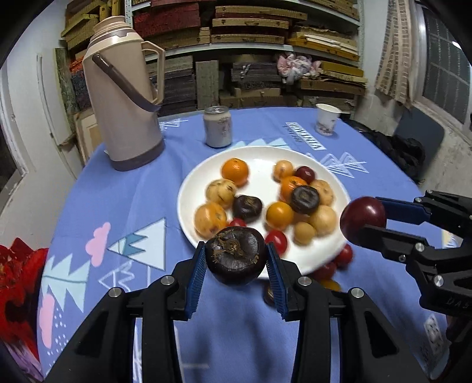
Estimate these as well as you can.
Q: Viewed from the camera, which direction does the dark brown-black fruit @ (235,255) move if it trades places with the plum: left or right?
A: right
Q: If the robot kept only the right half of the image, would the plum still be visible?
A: yes
